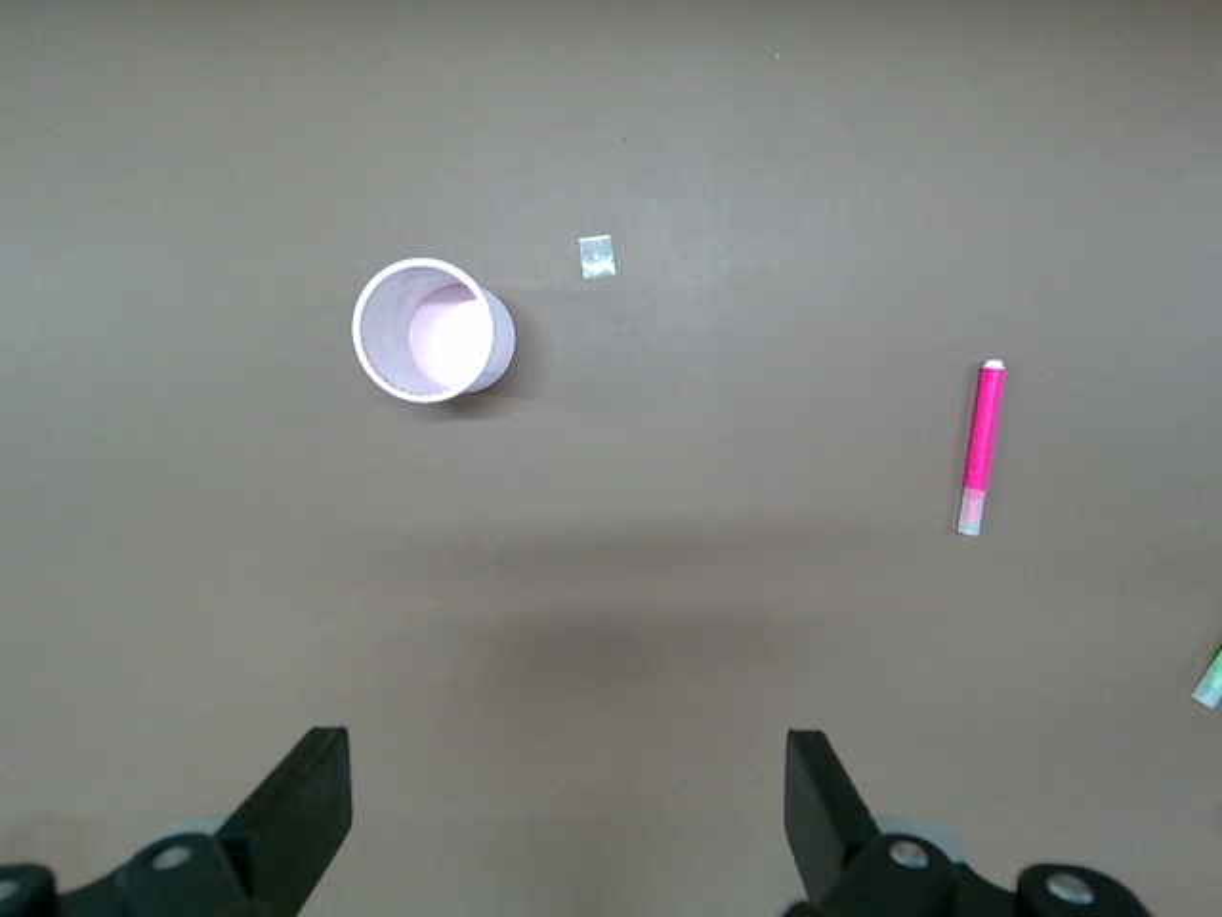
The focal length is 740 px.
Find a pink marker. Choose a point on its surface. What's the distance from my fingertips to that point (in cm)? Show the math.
Where the fingertips would meet: at (570, 746), depth ≈ 16.4 cm
Pink marker: at (990, 386), depth ≈ 53.7 cm
Forward = object depth - fingertip depth = 53.7 - 16.4 = 37.3 cm
Right of the fingertips ≈ 28.2 cm
Down from the fingertips ≈ -12.1 cm
Straight-line distance = sqrt(forward^2 + right^2 + down^2) = sqrt(37.3^2 + 28.2^2 + (-12.1)^2) = 48.3 cm
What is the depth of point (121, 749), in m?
0.612
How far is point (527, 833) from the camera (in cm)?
60.8
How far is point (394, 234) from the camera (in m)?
0.541
